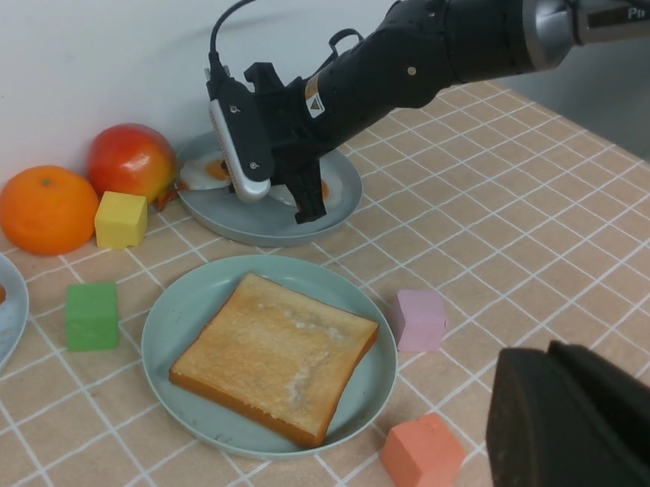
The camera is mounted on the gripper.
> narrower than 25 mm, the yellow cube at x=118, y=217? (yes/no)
no
